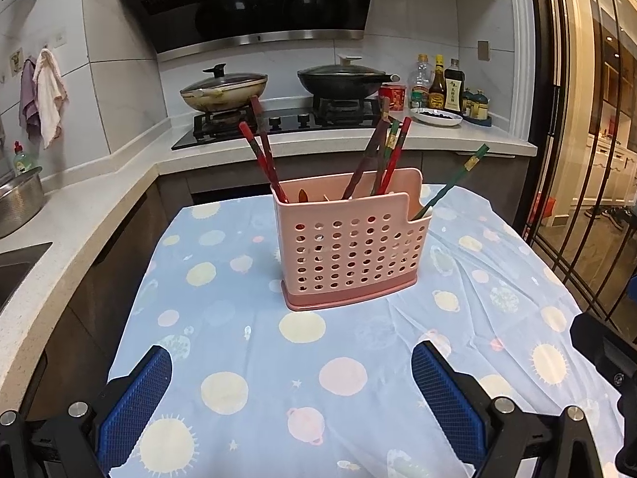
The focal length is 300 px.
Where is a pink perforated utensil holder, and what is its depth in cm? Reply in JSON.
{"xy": [359, 248], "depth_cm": 32.1}
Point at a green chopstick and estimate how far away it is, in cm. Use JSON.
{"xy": [484, 149], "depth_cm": 26.3}
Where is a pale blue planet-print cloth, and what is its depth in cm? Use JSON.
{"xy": [294, 435], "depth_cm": 24.0}
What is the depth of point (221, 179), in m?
0.821
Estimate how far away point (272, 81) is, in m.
1.151
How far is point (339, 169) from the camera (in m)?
0.828
